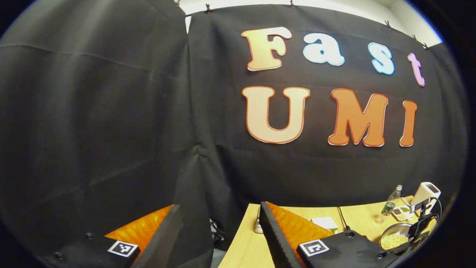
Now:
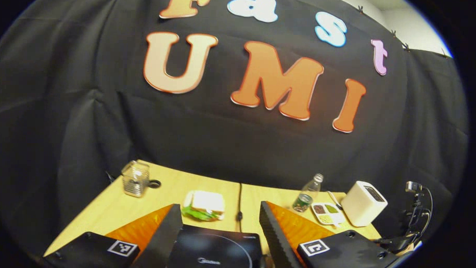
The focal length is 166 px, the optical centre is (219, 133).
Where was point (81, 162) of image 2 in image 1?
[191, 213]
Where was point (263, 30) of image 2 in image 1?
[338, 74]
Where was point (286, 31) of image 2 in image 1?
[354, 71]
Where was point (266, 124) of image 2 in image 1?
[355, 156]
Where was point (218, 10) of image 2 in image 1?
[298, 59]
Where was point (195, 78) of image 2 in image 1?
[298, 128]
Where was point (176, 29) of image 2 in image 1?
[269, 82]
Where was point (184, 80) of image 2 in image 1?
[288, 132]
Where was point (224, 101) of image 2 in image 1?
[321, 144]
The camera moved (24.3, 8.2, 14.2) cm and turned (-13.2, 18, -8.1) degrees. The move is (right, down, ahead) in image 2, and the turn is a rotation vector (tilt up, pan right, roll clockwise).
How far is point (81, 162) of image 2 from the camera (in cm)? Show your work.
In image 1: (191, 213)
Lens distortion: too large to triangulate
Depth by eye ≈ 60.3 cm
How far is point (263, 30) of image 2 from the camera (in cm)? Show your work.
In image 1: (338, 74)
Lens distortion: too large to triangulate
Depth by eye ≈ 53.9 cm
